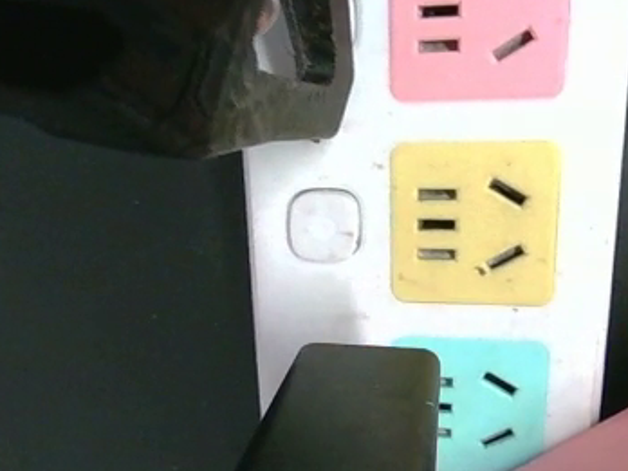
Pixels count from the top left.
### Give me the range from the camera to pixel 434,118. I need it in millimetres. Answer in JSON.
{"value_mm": 142}

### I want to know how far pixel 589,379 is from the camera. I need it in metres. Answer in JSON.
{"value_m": 0.145}

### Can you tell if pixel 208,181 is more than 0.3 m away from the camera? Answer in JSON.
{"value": false}

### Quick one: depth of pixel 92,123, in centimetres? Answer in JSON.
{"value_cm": 6.7}

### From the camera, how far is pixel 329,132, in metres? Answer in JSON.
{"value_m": 0.134}

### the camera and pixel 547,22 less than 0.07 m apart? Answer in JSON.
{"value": false}

